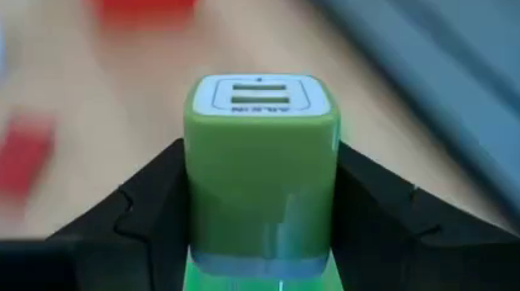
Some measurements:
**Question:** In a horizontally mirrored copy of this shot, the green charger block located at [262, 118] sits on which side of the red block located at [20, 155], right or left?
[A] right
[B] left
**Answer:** B

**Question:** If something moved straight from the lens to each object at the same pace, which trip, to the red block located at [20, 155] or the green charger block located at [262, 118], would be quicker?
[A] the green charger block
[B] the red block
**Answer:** A

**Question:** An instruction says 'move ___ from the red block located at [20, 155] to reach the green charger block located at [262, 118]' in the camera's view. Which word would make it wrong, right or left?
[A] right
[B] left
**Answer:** B

